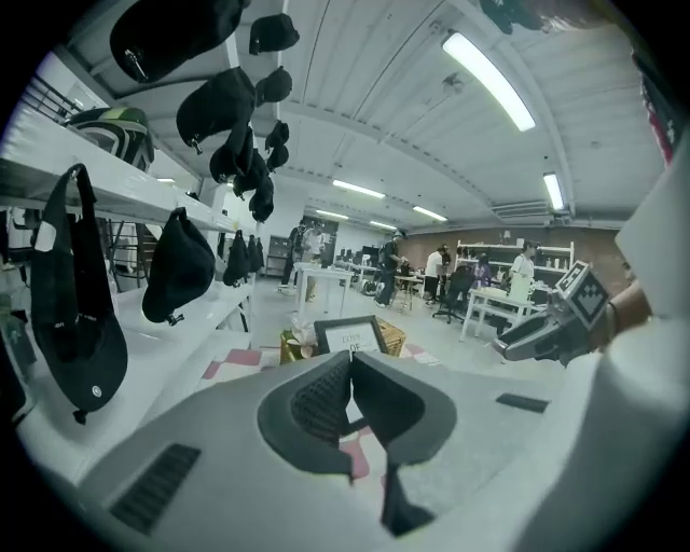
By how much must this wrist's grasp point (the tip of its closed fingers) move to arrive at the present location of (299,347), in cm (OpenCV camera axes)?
(-10.0, 8.8, 17.6)

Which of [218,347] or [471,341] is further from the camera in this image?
[471,341]

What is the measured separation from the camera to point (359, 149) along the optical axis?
2426 mm

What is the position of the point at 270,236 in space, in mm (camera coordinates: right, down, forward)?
(-2168, -1029, 4245)

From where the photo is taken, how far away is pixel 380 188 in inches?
150.23

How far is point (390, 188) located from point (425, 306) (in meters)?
3.12

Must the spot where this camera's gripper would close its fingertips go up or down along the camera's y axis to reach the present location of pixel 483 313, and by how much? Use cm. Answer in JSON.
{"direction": "down", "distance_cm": 61.2}

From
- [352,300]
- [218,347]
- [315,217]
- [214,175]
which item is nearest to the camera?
[214,175]

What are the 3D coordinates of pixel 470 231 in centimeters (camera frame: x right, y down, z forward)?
(351.4, -120.5, 393.0)

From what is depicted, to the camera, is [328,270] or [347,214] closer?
[328,270]

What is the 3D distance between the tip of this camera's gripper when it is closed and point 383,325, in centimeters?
37.6

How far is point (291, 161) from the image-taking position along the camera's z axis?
302.2cm

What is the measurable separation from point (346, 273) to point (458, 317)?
2661mm

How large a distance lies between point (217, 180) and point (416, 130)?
2.59 meters

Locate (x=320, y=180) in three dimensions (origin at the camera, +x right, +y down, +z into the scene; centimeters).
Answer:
(-65.0, -225.4, 360.8)

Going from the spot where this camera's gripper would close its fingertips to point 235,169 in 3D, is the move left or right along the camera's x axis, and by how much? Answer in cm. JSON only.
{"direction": "left", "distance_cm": 37.2}

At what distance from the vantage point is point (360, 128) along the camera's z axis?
180.8cm

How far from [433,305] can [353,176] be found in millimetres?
3785

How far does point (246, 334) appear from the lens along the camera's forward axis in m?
1.20

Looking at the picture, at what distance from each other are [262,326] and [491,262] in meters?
4.97

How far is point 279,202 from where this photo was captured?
4135 mm

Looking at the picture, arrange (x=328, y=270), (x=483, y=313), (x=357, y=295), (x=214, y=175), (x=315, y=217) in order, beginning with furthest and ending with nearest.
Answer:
1. (x=315, y=217)
2. (x=357, y=295)
3. (x=483, y=313)
4. (x=328, y=270)
5. (x=214, y=175)

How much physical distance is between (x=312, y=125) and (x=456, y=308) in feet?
13.37

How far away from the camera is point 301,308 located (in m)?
1.72

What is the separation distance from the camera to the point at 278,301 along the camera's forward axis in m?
2.70

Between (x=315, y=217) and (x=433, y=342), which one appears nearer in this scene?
(x=433, y=342)

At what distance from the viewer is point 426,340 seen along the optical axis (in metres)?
2.01
